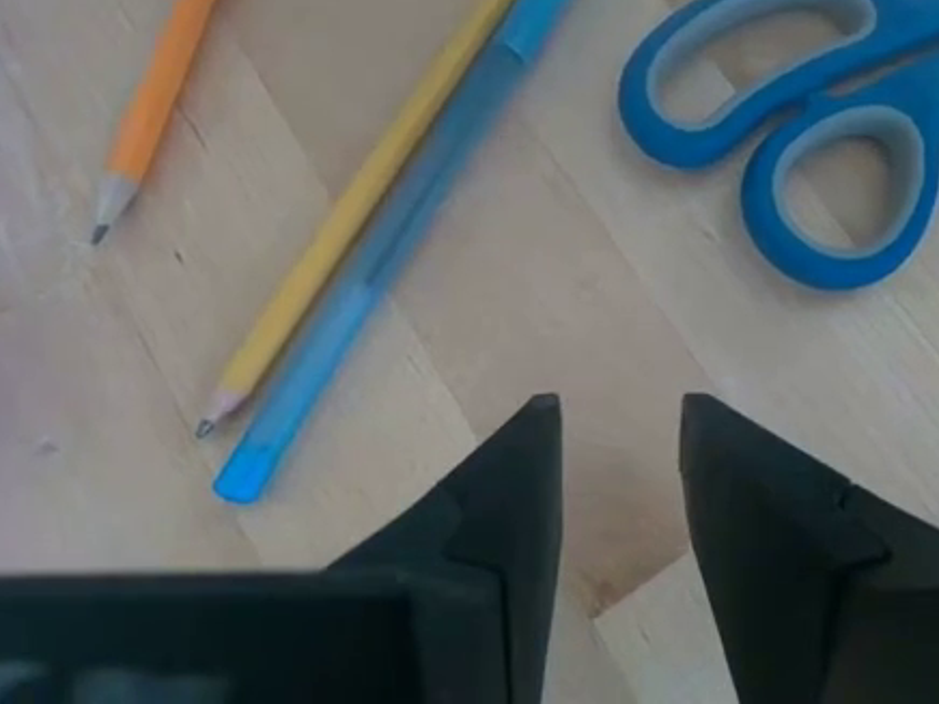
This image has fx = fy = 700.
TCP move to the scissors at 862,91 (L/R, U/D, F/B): right by 5 cm, up by 5 cm, forward by 6 cm
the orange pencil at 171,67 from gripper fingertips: 13 cm
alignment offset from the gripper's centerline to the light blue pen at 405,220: left by 4 cm, up by 2 cm
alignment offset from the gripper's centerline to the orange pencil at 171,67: left by 10 cm, up by 5 cm
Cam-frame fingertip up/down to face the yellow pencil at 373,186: up
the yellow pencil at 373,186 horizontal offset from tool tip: left by 5 cm
